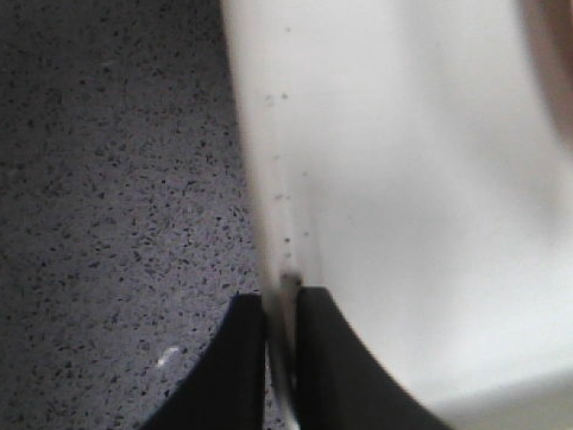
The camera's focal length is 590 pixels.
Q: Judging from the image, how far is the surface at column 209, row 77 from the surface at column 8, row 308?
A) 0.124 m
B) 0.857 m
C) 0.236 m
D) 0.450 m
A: A)
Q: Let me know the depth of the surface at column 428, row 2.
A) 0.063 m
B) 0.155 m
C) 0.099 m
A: B)
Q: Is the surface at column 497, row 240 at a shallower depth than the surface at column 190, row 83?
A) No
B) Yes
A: B)
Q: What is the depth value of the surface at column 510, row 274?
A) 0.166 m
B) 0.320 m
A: A)
